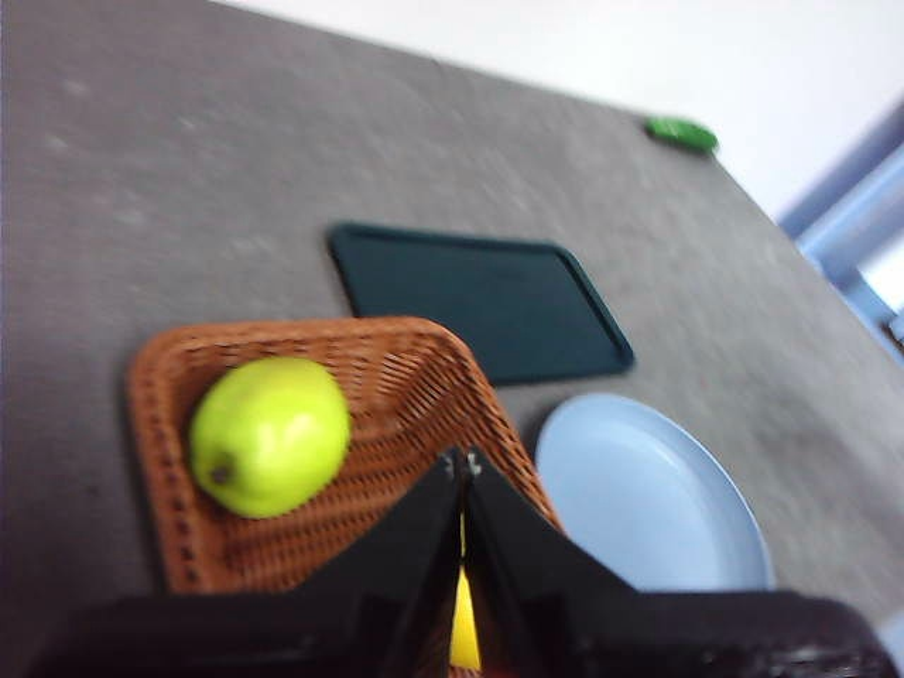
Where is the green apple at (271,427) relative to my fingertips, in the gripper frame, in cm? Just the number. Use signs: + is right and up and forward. -8.5, -6.5, 14.0
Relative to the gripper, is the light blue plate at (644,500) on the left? no
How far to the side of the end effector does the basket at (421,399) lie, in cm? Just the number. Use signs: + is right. -2.6
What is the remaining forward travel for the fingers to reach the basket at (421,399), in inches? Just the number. 10.2
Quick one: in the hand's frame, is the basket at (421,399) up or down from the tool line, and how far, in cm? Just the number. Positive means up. -10.8
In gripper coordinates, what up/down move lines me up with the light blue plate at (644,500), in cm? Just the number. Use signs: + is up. -21.6
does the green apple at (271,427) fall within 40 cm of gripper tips yes
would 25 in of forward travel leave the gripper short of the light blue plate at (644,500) no
